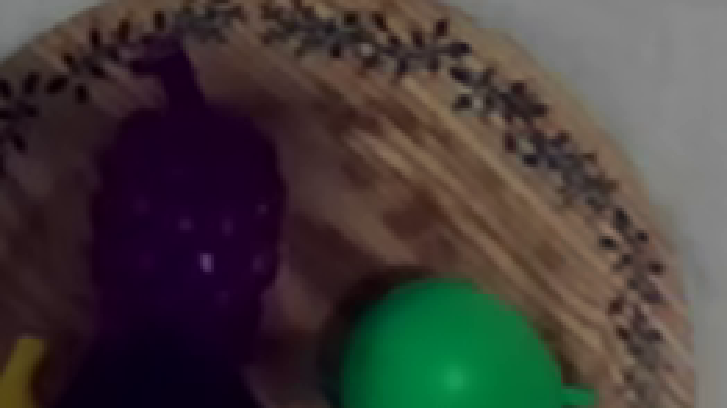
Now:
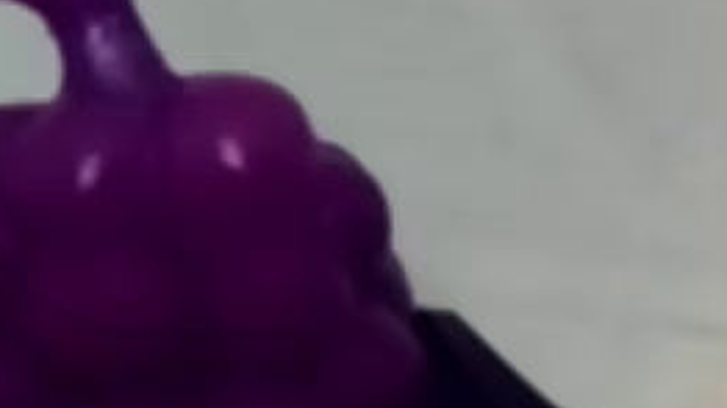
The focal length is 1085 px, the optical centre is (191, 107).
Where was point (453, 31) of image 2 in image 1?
out of view
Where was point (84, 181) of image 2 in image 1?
moved
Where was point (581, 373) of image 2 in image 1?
out of view
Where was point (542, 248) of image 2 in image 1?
out of view
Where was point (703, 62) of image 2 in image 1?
out of view
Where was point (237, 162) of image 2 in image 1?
moved
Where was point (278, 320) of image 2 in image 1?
moved
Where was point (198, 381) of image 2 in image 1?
moved
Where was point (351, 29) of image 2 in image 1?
out of view
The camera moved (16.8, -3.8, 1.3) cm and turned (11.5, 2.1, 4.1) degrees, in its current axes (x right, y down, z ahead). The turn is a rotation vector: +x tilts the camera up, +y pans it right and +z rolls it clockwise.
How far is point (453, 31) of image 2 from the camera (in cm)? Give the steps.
Match in image 1: out of view, so can't triangulate
Depth ≈ 42.5 cm
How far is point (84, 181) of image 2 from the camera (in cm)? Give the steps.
Match in image 1: it moved, so can't triangulate
Depth ≈ 10.3 cm
